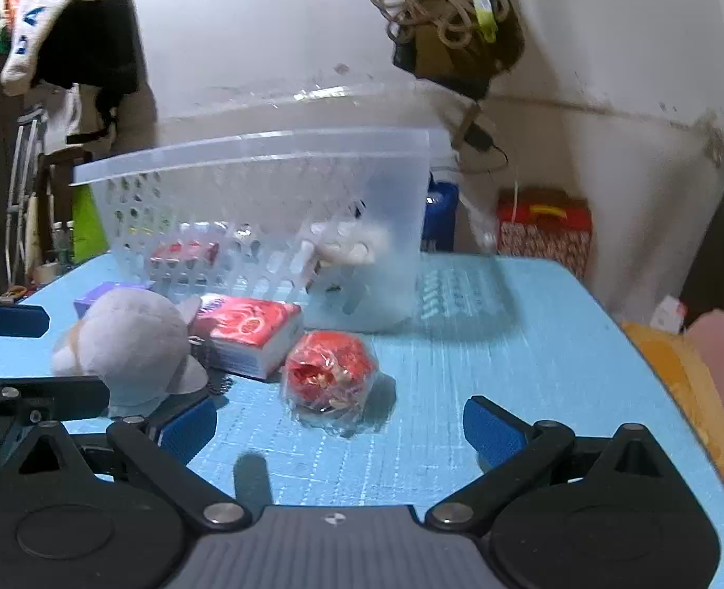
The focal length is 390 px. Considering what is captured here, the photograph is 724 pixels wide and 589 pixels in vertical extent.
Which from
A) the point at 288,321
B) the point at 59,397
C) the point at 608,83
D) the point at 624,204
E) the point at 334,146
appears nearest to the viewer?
the point at 59,397

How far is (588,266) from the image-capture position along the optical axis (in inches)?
38.95

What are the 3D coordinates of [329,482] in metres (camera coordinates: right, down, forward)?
(-0.013, 0.077, 0.147)

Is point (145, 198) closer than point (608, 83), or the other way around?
point (145, 198)

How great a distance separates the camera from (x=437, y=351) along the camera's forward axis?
23.7 centimetres

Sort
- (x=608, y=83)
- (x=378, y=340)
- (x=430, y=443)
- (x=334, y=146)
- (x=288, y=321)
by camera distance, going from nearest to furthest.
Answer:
(x=430, y=443)
(x=334, y=146)
(x=288, y=321)
(x=378, y=340)
(x=608, y=83)

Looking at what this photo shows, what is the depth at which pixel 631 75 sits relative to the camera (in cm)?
74.8

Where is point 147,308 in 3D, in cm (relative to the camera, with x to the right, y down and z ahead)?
(-10.5, 0.6, 17.1)

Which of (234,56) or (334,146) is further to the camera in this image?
(234,56)

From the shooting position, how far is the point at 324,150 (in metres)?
0.190

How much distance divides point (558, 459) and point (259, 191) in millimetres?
200

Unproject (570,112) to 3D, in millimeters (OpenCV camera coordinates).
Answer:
(554, -479, 841)

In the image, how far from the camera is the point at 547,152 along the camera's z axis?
2.950 feet

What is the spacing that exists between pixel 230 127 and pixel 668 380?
1.231 m

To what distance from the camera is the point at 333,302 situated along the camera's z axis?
0.250 meters

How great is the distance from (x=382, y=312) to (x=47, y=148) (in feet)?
5.688

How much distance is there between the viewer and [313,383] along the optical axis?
174mm

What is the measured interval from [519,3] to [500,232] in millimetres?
639

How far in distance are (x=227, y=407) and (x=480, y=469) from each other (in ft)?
0.418

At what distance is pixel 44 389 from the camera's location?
10.4cm

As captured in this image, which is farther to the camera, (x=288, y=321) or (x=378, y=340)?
(x=378, y=340)

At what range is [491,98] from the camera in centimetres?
87.6

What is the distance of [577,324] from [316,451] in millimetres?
217
